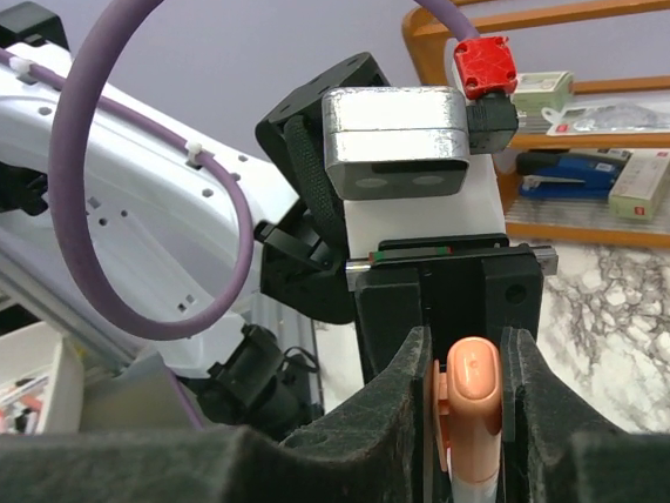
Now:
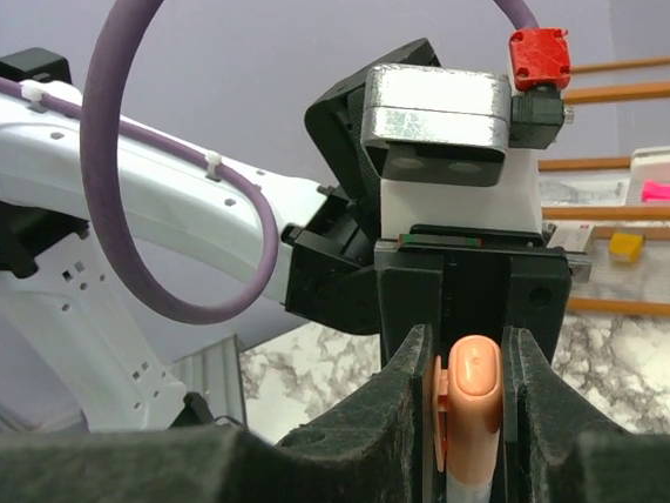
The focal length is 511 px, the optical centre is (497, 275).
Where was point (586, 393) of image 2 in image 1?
[656, 337]
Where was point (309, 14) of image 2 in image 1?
out of view
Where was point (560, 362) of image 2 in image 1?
[630, 303]
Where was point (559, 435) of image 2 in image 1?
on the gripper
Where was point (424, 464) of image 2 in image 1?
on the gripper
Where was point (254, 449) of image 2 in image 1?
on the gripper
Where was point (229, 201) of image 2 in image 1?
moved
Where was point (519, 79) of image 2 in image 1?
moved
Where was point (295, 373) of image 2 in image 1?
hidden
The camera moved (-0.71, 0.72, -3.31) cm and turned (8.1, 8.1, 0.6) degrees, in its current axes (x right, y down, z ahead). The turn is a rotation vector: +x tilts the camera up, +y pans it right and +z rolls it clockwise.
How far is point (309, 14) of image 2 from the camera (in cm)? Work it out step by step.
In image 1: out of view, so can't triangulate
Depth by eye ≈ 62.9 cm
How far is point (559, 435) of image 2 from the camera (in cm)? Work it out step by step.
In image 1: it moves with the camera, so can't triangulate
Depth by eye ≈ 7.2 cm
